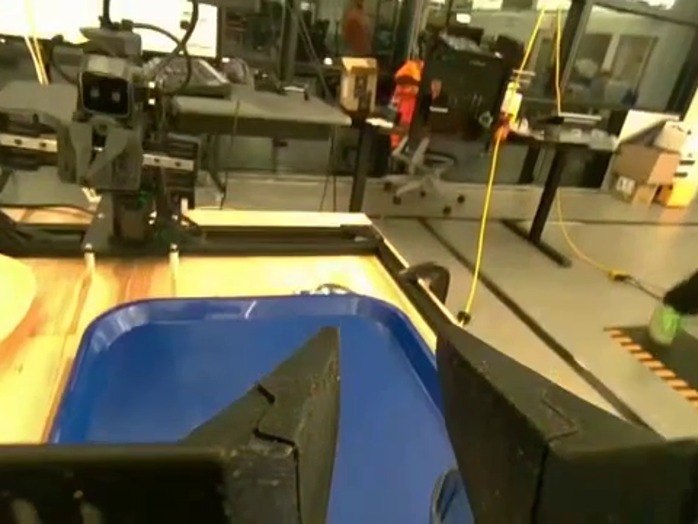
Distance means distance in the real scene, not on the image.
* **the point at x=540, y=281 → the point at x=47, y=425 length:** 275 centimetres
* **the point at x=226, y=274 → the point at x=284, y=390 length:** 60 centimetres
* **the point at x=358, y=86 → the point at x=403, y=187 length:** 129 centimetres
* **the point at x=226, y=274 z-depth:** 65 centimetres
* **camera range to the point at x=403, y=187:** 367 centimetres
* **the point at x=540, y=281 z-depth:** 277 centimetres
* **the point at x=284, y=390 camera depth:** 7 centimetres
